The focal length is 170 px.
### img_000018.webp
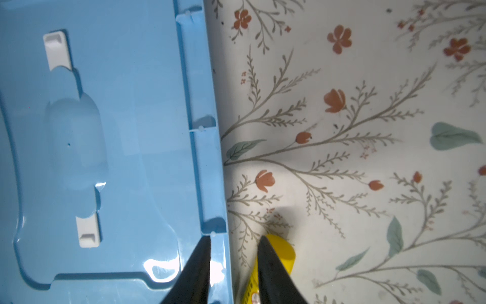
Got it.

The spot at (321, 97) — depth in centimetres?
~12.3 centimetres

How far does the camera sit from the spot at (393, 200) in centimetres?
~12.4 centimetres

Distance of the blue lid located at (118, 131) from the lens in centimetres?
~13.6 centimetres

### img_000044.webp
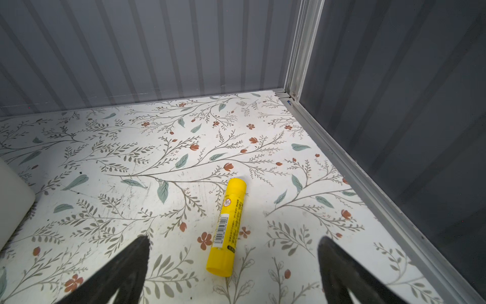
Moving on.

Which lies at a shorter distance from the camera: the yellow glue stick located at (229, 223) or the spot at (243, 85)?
The yellow glue stick located at (229, 223)

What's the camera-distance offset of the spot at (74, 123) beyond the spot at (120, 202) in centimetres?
~12.5 centimetres

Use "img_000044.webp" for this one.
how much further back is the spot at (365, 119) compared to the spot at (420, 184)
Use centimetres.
~6.5 centimetres

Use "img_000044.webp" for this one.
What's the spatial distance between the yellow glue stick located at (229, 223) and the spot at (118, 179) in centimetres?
~17.9 centimetres

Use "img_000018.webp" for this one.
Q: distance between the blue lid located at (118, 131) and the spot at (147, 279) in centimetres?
~11.9 centimetres

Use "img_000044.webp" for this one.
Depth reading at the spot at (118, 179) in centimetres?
~24.8 centimetres

